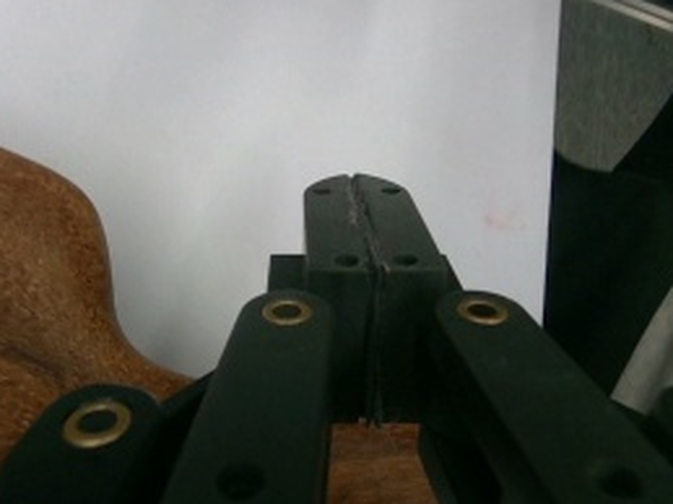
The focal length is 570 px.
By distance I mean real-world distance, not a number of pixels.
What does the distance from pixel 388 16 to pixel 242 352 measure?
154mm

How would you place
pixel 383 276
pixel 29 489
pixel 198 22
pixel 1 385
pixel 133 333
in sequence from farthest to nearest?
pixel 198 22
pixel 133 333
pixel 1 385
pixel 383 276
pixel 29 489

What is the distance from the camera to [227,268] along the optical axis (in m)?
0.150

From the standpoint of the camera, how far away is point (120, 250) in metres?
0.146

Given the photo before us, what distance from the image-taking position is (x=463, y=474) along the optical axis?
0.246 feet

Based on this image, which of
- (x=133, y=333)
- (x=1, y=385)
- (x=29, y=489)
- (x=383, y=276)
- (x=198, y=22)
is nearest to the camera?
(x=29, y=489)

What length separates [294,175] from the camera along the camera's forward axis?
164 mm

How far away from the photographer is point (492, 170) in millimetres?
178

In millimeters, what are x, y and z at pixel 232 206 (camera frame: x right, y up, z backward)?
(-29, 13, -156)

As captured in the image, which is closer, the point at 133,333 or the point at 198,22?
the point at 133,333

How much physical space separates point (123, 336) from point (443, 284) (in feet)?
0.264

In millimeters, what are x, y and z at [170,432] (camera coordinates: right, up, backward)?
(-19, -21, -64)

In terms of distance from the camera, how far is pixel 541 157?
18.3 cm

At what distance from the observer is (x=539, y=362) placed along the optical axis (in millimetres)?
67

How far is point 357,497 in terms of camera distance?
0.361 feet

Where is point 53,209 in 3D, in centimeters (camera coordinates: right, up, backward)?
(-6.5, 1.0, -12.6)

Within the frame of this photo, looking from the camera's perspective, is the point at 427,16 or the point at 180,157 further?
the point at 427,16

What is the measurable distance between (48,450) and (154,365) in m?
0.075

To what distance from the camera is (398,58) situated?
0.184 m

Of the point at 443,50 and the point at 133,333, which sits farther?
the point at 443,50

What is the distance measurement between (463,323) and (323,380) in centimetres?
2.2

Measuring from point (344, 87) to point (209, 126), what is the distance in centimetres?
4.5

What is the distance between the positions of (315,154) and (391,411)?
0.097 metres
